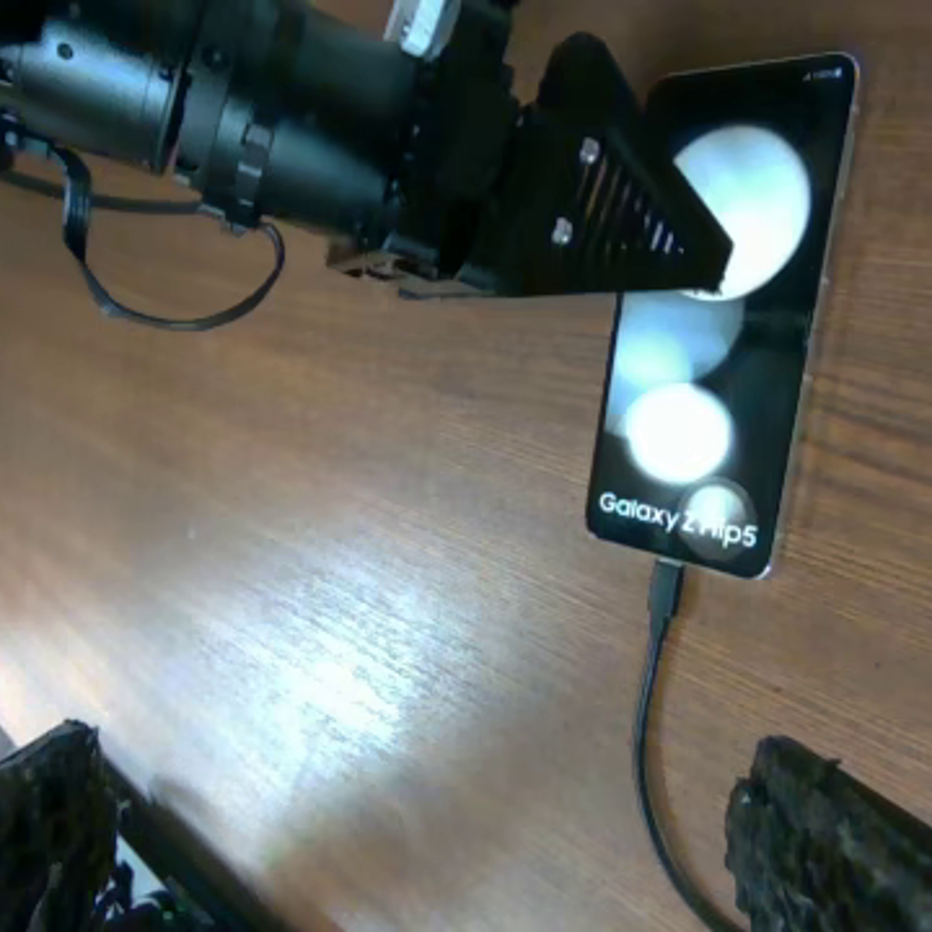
**what sideways move puts the gripper in line with the phone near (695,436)?**
Roughly 8.9 cm right for the phone.

**How far should I advance the hand so its fingertips are level with the phone?**
About 19.5 cm.

